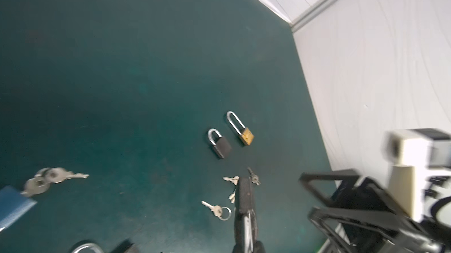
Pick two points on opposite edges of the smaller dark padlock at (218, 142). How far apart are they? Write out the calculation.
Real span ≈ 5.4 cm
Endpoints: (210, 129), (227, 155)
Span in pixels = √((227 − 210)² + (155 − 129)²) = 31 px
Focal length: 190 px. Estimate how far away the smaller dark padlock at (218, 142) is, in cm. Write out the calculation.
Depth = focal length × real span / span in pixels = 190 × 5.4 / 31 = 33.1 cm
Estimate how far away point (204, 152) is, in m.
0.321
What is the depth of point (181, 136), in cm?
29.8
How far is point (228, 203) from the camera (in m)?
0.331
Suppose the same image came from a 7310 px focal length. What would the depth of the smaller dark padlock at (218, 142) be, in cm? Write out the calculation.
Depth = focal length × real span / span in pixels = 7310 × 5.4 / 31 = 1273.4 cm
